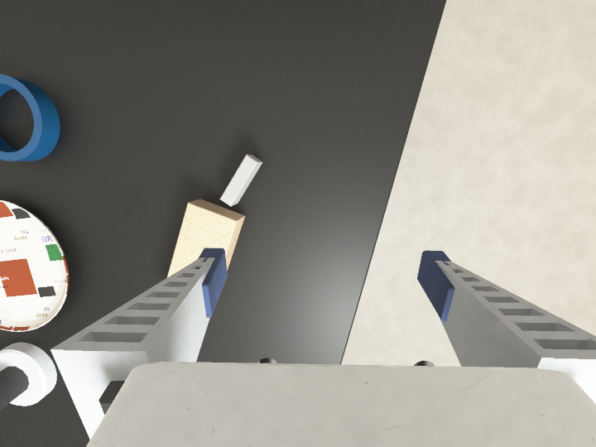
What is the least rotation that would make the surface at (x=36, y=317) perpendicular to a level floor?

68 degrees

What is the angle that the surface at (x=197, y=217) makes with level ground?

0 degrees

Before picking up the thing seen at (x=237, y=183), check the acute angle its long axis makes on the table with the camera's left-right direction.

57 degrees

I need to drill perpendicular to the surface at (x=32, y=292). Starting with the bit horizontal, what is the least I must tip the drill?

90 degrees

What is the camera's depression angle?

78 degrees

